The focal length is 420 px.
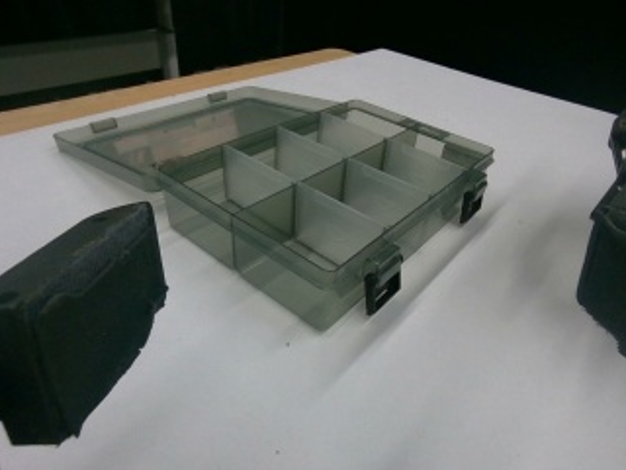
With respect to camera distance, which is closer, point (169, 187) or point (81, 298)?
point (81, 298)

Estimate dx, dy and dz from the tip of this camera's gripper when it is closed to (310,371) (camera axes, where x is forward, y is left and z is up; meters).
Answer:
(0.078, 0.019, -0.054)

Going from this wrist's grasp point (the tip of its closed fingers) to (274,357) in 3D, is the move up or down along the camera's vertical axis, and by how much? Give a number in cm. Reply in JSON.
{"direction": "down", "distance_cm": 4.9}

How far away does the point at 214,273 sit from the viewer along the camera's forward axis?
238 millimetres

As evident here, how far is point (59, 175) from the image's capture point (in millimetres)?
307

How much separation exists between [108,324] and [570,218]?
1.114ft

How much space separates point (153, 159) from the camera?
32.5cm

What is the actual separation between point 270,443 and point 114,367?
0.11 metres

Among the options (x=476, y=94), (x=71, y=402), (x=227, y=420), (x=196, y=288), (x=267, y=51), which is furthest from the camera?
(x=267, y=51)

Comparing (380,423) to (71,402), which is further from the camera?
(380,423)

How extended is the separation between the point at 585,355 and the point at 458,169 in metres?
0.13

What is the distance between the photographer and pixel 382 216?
26.6cm

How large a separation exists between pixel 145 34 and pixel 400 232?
1.75 m

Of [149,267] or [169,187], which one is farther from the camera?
[169,187]

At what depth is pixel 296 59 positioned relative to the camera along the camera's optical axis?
649 millimetres

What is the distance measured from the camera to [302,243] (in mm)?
258

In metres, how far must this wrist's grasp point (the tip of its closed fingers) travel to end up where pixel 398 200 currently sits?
0.15

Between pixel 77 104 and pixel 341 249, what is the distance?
0.36 metres

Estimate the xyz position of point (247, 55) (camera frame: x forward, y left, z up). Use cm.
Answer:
(215.1, 32.6, 90.3)

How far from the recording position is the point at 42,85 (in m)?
1.47

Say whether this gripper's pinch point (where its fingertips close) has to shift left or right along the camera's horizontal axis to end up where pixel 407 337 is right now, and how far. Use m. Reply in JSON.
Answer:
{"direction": "right", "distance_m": 0.030}

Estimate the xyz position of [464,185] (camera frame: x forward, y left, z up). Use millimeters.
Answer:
(270, -99, 33)

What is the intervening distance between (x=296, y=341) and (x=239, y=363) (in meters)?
0.03

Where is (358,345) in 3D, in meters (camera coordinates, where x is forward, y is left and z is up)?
(0.203, -0.022, -0.053)

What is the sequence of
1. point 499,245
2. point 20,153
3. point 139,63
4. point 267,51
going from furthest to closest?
point 267,51, point 139,63, point 20,153, point 499,245

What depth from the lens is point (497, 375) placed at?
0.19m

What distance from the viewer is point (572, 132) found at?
47.6cm
